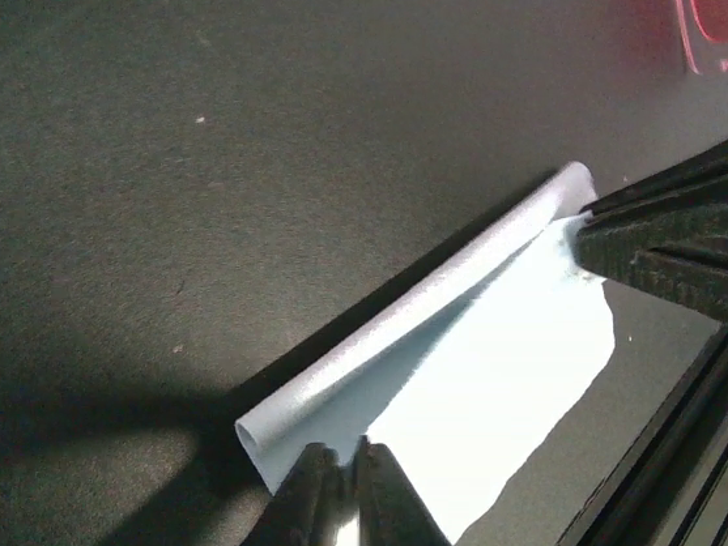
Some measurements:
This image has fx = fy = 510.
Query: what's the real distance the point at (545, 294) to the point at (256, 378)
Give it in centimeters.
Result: about 9.6 cm
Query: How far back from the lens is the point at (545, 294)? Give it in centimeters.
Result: about 15.9 cm
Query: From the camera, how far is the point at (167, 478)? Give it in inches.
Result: about 3.7 in
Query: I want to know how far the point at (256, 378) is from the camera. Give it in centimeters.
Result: about 10.6 cm
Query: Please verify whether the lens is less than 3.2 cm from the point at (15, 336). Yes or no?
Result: no
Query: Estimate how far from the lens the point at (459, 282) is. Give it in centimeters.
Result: about 13.8 cm
